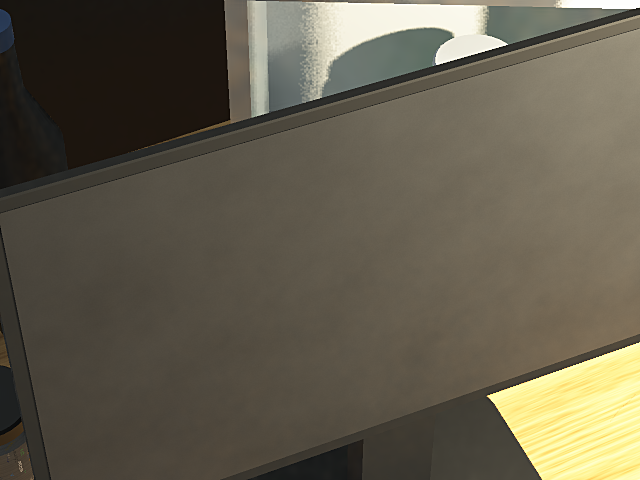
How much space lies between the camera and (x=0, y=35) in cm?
111.7

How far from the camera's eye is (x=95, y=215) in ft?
2.825

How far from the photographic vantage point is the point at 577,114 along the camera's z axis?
965 millimetres

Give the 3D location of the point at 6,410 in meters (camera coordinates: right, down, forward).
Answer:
(-0.216, 0.118, 1.134)

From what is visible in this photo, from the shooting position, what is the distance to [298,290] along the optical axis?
3.188 ft

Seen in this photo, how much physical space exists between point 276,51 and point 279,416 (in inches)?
18.67

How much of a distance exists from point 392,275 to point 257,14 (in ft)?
1.174

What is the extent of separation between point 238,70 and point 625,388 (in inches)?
15.44

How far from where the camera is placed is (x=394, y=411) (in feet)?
3.609

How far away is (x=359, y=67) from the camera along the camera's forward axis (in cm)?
144.5

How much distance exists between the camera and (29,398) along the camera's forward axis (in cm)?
94.1

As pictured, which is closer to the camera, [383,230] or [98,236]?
[98,236]

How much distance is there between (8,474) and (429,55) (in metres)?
0.533

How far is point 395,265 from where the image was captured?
99.3cm

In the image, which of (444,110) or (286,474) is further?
(286,474)

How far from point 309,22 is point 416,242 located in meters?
0.470

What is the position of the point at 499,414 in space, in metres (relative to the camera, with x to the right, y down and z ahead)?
(0.137, 0.133, 1.257)

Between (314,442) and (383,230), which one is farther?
(314,442)

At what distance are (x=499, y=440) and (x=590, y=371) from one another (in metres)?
0.109

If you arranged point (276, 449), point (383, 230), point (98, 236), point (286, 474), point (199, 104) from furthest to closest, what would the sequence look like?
point (199, 104) → point (286, 474) → point (276, 449) → point (383, 230) → point (98, 236)

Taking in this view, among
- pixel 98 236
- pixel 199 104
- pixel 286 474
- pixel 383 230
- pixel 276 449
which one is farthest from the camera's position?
pixel 199 104

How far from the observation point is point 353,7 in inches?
55.01

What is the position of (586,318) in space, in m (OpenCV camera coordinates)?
(0.181, 0.053, 1.117)
